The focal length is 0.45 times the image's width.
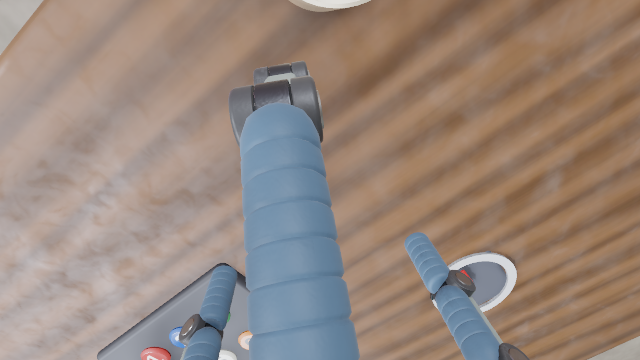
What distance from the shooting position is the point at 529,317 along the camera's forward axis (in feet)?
1.547

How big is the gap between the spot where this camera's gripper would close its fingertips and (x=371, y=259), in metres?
0.239

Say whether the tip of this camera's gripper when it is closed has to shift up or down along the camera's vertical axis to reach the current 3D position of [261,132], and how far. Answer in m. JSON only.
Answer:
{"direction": "up", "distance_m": 0.027}

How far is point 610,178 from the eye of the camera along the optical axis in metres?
0.359

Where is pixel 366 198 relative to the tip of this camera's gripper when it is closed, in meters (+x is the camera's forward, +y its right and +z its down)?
(0.167, 0.058, 0.003)

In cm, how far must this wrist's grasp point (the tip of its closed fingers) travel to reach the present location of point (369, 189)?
17.3

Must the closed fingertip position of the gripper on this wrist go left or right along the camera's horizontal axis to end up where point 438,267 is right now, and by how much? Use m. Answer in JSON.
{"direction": "right", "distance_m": 0.069}

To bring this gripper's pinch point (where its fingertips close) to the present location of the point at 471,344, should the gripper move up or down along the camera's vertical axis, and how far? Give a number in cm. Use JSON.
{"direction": "down", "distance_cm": 5.1}

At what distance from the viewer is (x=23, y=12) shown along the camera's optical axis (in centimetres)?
86.1

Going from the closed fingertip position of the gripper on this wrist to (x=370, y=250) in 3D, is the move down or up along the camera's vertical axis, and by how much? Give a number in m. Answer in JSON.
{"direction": "down", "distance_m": 0.072}

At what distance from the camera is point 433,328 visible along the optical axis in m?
0.463

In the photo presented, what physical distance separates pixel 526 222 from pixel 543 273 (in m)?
0.109

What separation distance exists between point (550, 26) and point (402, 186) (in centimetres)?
20.1

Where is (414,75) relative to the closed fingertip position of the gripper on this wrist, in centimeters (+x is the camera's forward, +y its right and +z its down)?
(10.8, 9.5, -11.8)

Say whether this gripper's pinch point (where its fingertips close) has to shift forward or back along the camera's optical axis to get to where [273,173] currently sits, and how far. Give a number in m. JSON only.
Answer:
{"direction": "back", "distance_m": 0.127}

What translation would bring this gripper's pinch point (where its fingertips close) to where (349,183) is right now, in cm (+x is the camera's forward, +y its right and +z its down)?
(15.6, 3.8, -1.4)

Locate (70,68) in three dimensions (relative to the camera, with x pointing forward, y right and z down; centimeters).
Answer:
(25.5, -21.5, -9.6)

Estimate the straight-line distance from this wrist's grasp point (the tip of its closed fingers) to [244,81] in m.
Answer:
0.160

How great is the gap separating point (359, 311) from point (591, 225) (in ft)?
1.086

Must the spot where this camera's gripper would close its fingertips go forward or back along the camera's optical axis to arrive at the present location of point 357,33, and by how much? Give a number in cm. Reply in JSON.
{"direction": "forward", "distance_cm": 8.7}
